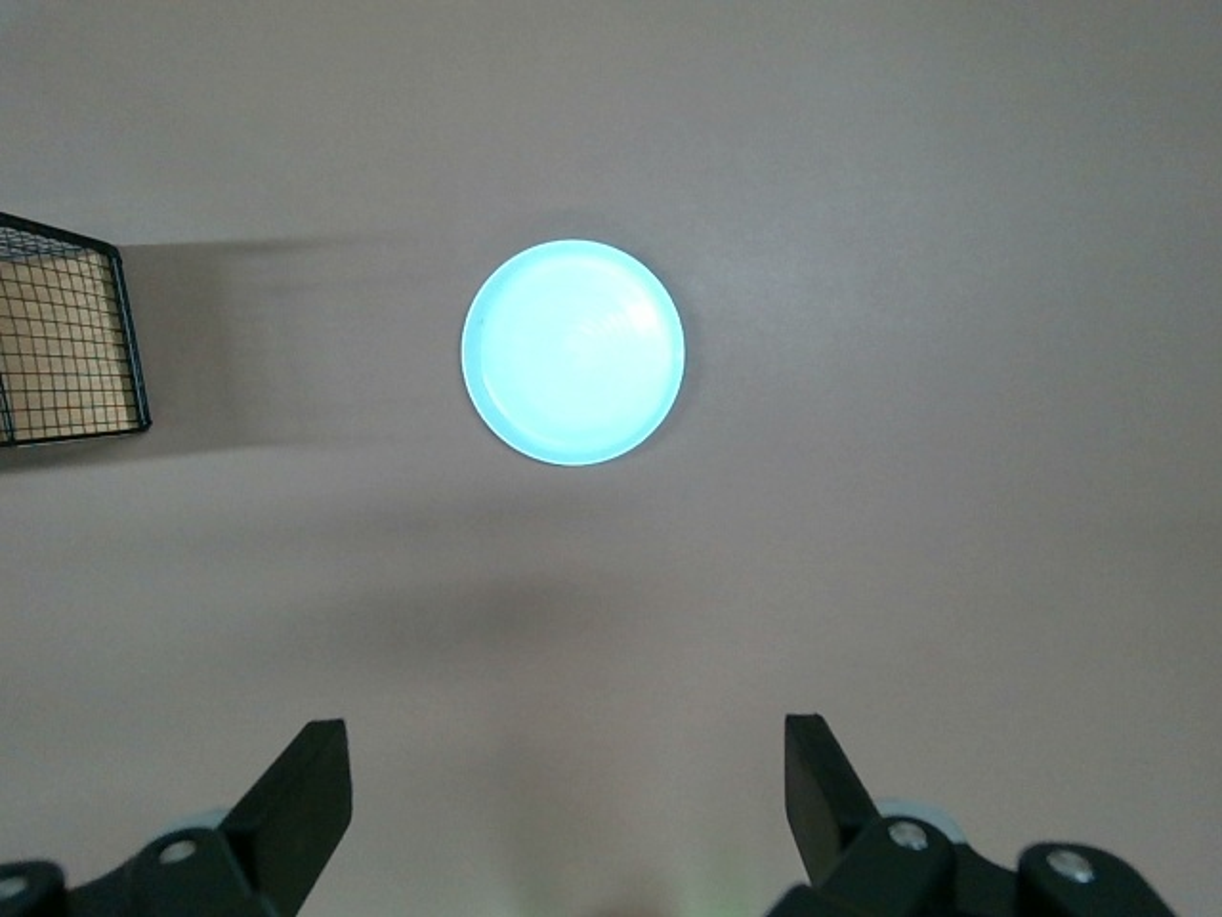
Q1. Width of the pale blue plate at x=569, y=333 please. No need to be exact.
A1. 19 cm

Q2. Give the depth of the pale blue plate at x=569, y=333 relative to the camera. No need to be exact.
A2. 62 cm

